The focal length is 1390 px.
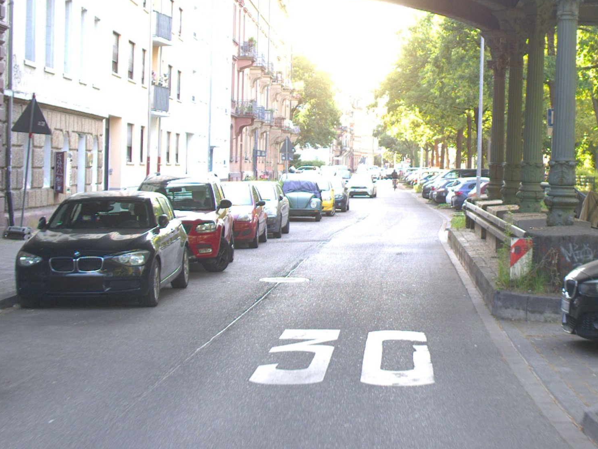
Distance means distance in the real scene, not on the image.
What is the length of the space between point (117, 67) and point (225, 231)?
19606 mm

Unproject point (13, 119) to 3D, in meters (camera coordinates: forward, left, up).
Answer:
(28.19, 5.79, 2.11)

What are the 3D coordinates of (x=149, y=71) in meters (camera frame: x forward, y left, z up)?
(48.03, 5.16, 5.24)

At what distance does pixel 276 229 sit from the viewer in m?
33.0

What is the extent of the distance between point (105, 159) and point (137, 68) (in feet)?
18.5

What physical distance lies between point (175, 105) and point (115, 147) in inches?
441

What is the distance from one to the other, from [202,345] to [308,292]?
620 centimetres

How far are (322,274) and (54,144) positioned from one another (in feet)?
39.1

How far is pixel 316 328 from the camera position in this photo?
15.4m

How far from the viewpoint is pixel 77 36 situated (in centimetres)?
3565

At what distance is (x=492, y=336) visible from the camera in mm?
14663

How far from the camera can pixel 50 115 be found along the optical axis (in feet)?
94.9

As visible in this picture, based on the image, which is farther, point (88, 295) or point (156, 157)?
point (156, 157)

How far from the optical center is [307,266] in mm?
24801

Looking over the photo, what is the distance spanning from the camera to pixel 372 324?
15856 mm

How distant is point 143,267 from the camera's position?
56.2 feet

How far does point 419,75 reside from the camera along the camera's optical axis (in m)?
78.4

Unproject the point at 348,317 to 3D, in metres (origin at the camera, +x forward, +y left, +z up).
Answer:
(16.59, -0.59, -1.10)

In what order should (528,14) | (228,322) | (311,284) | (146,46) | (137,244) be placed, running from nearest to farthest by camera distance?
(228,322) → (137,244) → (311,284) → (528,14) → (146,46)

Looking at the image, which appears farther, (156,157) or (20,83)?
(156,157)

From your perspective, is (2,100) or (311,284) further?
(2,100)

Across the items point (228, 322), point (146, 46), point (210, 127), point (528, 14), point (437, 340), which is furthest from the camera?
point (210, 127)

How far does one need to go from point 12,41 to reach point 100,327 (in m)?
13.8
